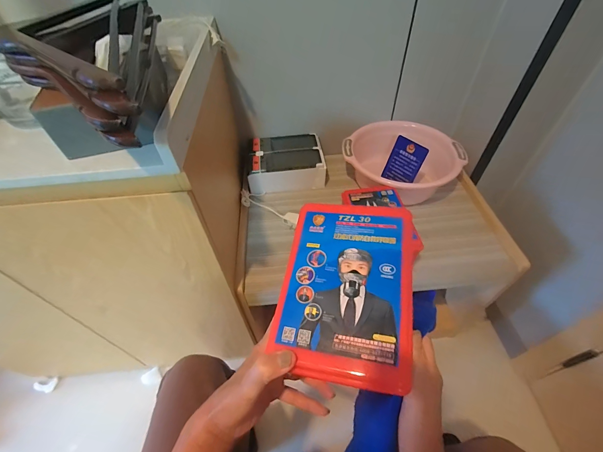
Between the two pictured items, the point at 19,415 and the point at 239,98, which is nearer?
the point at 239,98

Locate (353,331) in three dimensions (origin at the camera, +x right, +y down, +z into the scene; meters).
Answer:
(0.049, 0.100, 0.267)

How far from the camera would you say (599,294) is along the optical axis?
0.692 meters

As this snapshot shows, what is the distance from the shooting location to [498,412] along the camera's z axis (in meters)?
0.943

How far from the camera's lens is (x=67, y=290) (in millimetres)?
567

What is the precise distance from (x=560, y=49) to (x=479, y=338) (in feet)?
3.062

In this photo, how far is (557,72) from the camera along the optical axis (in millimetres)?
706

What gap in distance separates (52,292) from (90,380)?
1.987 feet

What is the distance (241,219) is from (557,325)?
940 mm

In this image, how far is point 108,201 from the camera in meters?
0.388

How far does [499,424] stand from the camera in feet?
3.054

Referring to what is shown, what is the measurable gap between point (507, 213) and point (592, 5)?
536 mm

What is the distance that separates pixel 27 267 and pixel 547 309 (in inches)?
50.26

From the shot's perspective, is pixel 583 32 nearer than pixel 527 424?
Yes

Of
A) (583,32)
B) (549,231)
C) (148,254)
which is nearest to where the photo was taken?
(148,254)

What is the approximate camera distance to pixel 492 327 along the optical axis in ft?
3.394

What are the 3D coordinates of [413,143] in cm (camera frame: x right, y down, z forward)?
(30.0, -22.1, 76.0)

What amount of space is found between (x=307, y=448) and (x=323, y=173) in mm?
790

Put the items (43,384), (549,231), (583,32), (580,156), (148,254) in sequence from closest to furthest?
(148,254)
(583,32)
(580,156)
(549,231)
(43,384)

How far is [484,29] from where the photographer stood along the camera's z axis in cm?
75.0

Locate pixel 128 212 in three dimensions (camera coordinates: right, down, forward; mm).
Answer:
(-254, -20, 416)

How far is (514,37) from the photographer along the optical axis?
2.398ft
